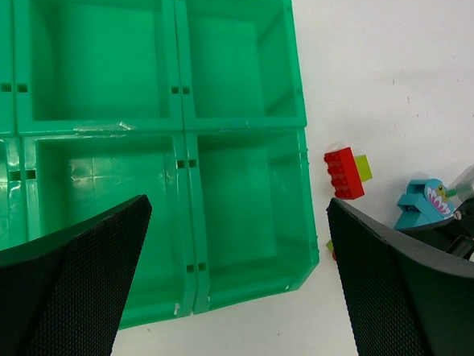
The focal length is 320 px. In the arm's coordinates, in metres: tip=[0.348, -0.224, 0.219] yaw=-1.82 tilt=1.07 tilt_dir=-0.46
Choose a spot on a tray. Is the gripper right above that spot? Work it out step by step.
Tray: pixel (179, 130)
Going straight down, the gripper lands at: (190, 205)
Gap right in the picture ~ -0.013 m
Gap up in the picture ~ 0.063 m
Picture right, in the arm's axes = (cos(yaw), sin(yaw)) = (cos(-1.82), sin(-1.82)) = (-0.247, -0.969)
Picture up, in the arm's axes = (-sin(yaw), cos(yaw)) = (0.969, -0.247)
Move = gap right * picture right + gap up * picture up = -0.013 * (-0.247, -0.969) + 0.063 * (0.969, -0.247) = (0.064, -0.003) m
Goal = tip + move = (0.348, -0.224) + (0.064, -0.003) = (0.412, -0.227) m
Distance to move = sqrt(0.064**2 + (-0.003)**2) = 0.064 m
Lined up (within 0.02 m)? 0.064 >= 0.02, so no
